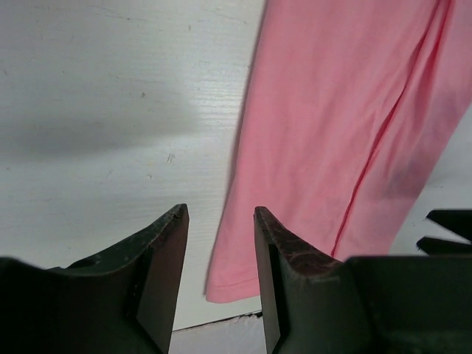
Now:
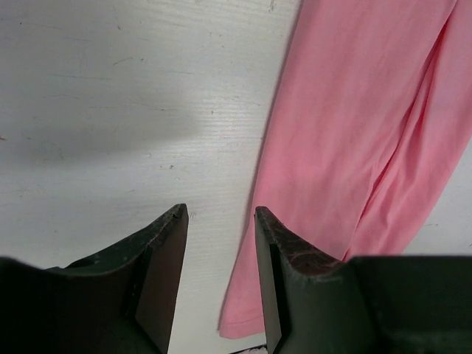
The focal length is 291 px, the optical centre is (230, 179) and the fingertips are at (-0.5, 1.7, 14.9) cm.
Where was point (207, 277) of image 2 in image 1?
[190, 233]
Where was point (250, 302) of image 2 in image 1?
[239, 263]
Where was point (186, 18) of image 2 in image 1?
out of view
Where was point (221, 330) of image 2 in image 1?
[208, 294]
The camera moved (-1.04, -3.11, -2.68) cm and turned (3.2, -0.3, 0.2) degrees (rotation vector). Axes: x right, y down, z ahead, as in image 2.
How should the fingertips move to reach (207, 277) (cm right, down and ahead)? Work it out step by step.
Same point in image 1: (190, 233)
Lens distortion: small
Corrected for the turn = (190, 233) rotated by (-3.2, 0.3, -0.2) degrees = (191, 250)
Disparity in y = 250 - 277 = -27 px
Pixels from centre = 250 - 179 = 71 px
Depth = (focal length × move down - pixels from centre × move ahead) / disparity = (291 × (-3.11) - 71 × (-2.68)) / (-27) = (-905.01 - (-190.28)) / (-27) = -714.73 / (-27) = 26.5 cm
Right of the camera = (x - centre x) × depth / focal length = (207 - 230) × 26.5 / 291 = -2.1 cm
Down from the camera = (y - centre y) × depth / focal length = (277 - 179) × 26.5 / 291 = 8.9 cm
Offset = (right, down, depth) - fingertips = (-2.1, 8.9, 26.5) - (-0.5, 1.7, 14.9) = (-1.6, 7.2, 11.6) cm
Is that point where the fingertips would close? no
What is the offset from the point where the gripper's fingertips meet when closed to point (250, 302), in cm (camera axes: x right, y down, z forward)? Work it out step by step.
Same point in image 1: (239, 263)
Lens distortion: small
Corrected for the turn = (239, 263) rotated by (-3.2, 0.3, -0.2) degrees = (241, 281)
Disparity in y = 281 - 302 = -21 px
Pixels from centre = 281 - 179 = 102 px
Depth = (focal length × move down - pixels from centre × move ahead) / disparity = (291 × (-3.11) - 102 × (-2.68)) / (-21) = (-905.01 - (-273.36)) / (-21) = -631.65 / (-21) = 30.1 cm
Right of the camera = (x - centre x) × depth / focal length = (250 - 230) × 30.1 / 291 = 2.1 cm
Down from the camera = (y - centre y) × depth / focal length = (302 - 179) × 30.1 / 291 = 12.7 cm
Offset = (right, down, depth) - fingertips = (2.1, 12.7, 30.1) - (-0.5, 1.7, 14.9) = (2.6, 11.0, 15.2) cm
Is that point where the fingertips would close? no
